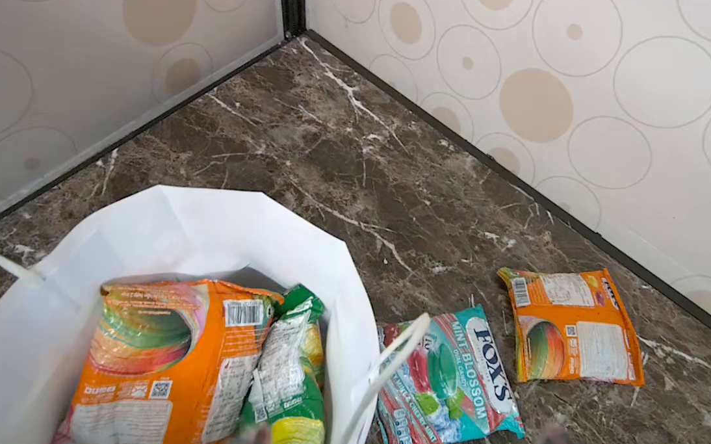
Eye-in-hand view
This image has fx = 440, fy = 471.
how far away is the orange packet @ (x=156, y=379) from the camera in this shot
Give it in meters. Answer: 0.297 meters
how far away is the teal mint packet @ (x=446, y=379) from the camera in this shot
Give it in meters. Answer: 0.447 meters
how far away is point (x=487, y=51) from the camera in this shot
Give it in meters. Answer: 0.569 meters
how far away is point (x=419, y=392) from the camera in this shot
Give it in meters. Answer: 0.445 meters
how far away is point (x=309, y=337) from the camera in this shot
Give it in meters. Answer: 0.324 meters
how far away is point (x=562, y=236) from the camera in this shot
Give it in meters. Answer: 0.582 meters
